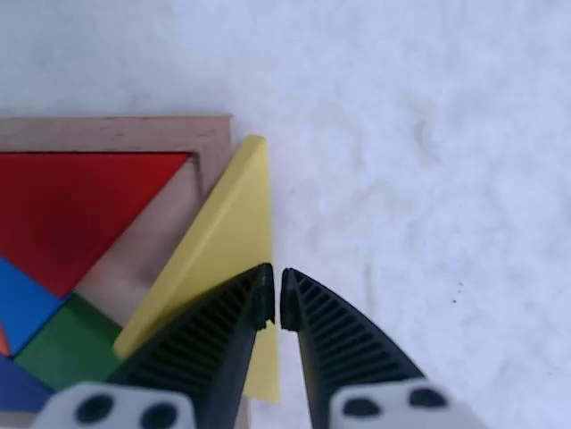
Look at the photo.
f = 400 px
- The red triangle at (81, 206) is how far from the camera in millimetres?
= 123
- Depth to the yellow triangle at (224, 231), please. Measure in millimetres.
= 115
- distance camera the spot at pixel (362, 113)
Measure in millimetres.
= 117
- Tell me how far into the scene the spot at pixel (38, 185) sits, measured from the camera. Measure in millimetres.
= 122
